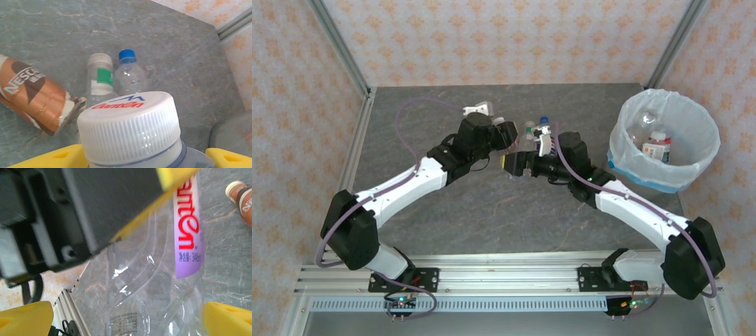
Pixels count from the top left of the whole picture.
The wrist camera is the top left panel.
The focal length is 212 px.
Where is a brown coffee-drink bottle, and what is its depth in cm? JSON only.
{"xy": [24, 91], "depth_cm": 23.6}
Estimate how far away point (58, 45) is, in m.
0.350
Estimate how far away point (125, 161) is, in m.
0.062
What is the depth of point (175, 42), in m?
0.556
